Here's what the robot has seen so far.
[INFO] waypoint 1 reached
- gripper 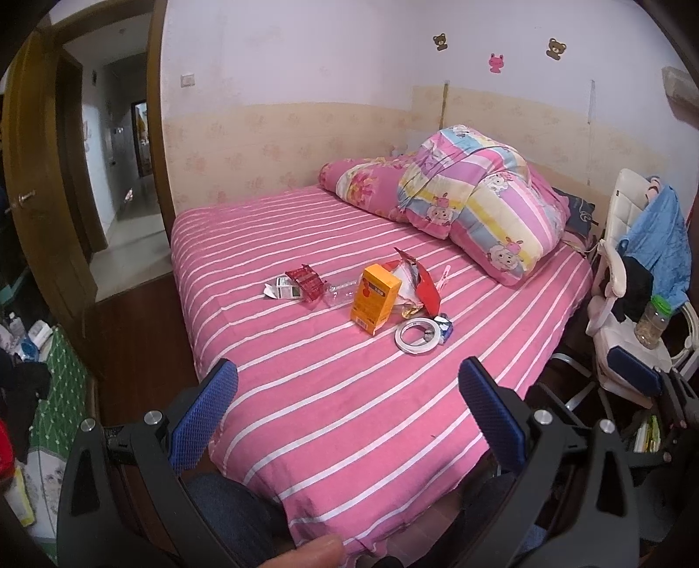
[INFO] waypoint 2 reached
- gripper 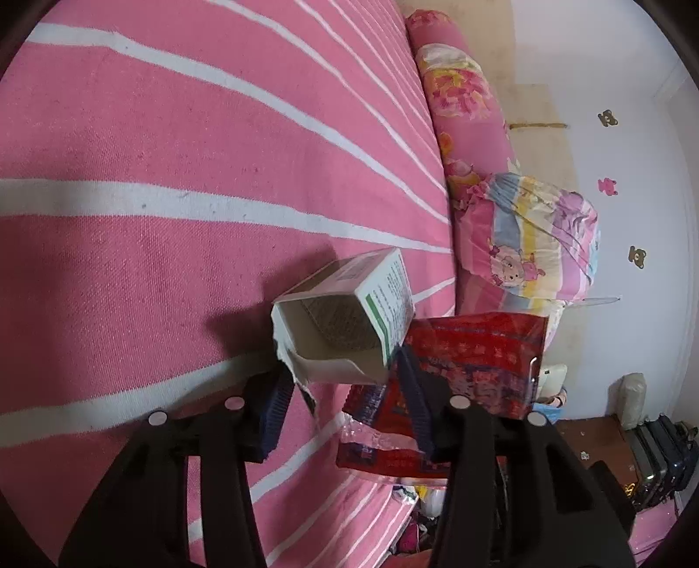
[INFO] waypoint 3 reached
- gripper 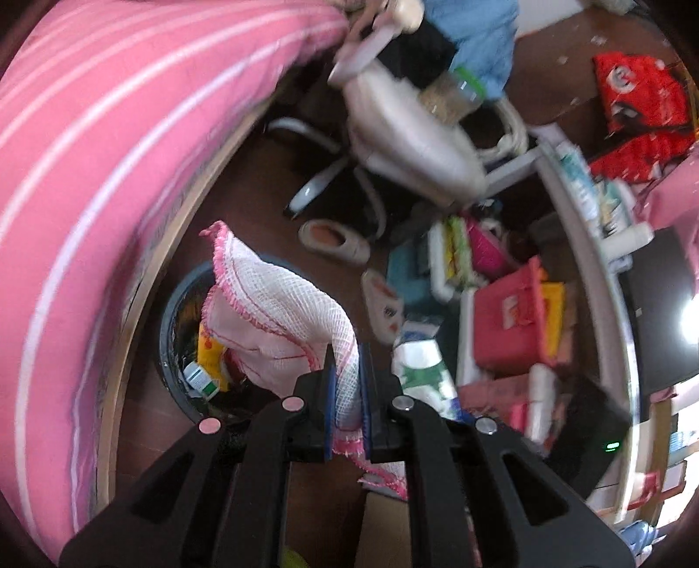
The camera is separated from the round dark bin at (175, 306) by 11.3 inches.
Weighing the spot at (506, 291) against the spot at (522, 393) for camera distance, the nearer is the spot at (522, 393).
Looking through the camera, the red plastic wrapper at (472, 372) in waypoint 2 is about 4.8 inches away.
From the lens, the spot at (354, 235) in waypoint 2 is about 7.6 inches away.
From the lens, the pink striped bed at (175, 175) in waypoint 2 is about 3.1 inches away.
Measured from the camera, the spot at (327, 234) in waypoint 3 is 33.7 inches away.
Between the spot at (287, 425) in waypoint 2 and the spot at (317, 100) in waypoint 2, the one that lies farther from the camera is the spot at (317, 100) in waypoint 2.
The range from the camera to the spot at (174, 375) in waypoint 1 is 39.8 inches.
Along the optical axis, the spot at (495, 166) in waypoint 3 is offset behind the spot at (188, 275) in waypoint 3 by 17.5 inches.
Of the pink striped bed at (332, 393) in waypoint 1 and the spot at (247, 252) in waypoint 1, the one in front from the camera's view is the pink striped bed at (332, 393) in waypoint 1.
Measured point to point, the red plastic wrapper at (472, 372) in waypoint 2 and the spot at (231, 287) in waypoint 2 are 4.7 inches apart.
